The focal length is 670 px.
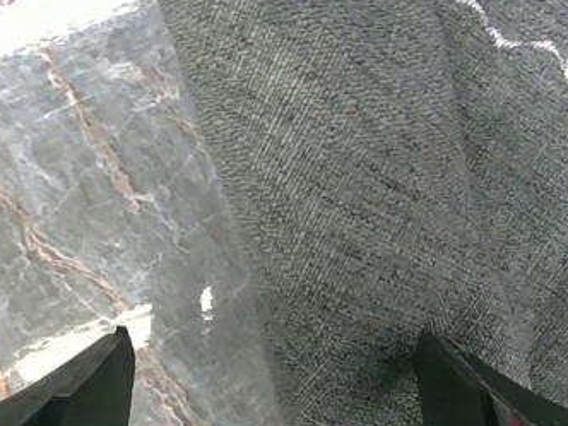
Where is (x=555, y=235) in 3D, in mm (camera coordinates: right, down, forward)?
(70, 6, 173)

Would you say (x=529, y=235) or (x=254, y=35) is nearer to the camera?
(x=254, y=35)

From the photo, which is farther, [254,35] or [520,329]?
[520,329]

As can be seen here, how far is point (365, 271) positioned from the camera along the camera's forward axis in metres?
0.15

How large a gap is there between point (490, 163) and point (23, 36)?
12.0 centimetres

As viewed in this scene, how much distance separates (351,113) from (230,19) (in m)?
0.03

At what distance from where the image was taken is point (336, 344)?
0.15 meters

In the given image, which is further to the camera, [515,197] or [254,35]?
[515,197]

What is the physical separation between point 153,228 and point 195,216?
1.2 cm

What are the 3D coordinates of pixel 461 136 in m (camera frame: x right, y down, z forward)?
(0.040, -0.017, 0.153)

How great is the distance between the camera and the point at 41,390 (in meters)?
0.11

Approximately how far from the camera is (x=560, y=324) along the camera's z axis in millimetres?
177

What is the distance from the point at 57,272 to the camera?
0.18 metres

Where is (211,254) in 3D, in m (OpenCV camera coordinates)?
(-0.019, 0.011, 0.175)

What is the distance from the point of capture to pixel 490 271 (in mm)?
157

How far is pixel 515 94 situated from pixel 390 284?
5.9 cm

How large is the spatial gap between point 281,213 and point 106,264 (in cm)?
5.8

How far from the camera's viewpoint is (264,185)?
0.14 meters

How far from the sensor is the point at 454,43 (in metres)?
0.17

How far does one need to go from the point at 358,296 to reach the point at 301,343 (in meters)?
0.02

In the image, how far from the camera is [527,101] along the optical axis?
0.17 meters
